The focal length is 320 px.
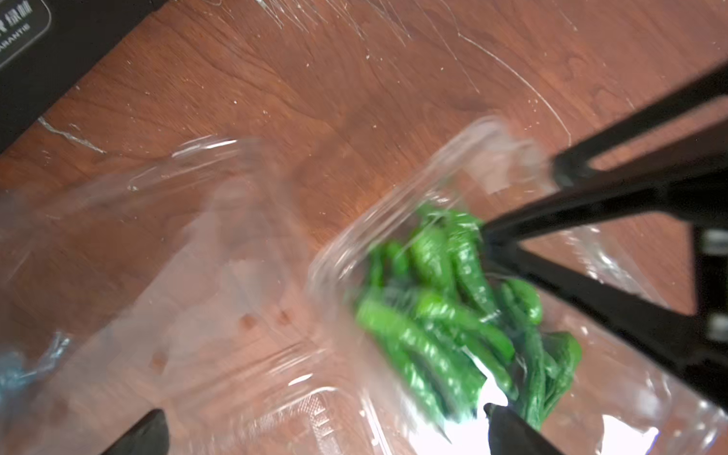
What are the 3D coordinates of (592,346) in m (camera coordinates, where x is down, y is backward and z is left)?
(0.077, -0.240, -0.156)

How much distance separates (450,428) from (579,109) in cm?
23.8

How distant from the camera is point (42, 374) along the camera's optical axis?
154mm

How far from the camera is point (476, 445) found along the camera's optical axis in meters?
0.204

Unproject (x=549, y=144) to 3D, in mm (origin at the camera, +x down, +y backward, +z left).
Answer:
(-57, -257, -135)

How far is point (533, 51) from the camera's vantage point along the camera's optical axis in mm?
263

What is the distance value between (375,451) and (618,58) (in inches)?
13.14

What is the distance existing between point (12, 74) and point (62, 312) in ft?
0.365

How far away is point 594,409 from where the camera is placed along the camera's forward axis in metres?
0.235

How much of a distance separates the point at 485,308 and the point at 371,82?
0.500ft

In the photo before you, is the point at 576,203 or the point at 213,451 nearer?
the point at 576,203

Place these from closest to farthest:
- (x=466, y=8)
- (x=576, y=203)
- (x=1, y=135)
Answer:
(x=576, y=203) → (x=1, y=135) → (x=466, y=8)

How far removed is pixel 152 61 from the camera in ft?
0.617

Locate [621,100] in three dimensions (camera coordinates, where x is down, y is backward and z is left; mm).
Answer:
(-95, -281, -202)

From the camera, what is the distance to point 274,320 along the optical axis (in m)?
0.187

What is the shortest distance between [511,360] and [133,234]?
0.221 m

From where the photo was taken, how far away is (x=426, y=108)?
0.761 ft

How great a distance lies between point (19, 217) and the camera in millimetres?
160

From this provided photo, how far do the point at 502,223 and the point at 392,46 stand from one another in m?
0.154

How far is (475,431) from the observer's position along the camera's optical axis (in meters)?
0.198

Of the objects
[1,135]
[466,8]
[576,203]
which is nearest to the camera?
[576,203]

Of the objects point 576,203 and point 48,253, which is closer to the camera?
point 576,203

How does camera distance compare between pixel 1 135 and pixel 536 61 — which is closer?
pixel 1 135
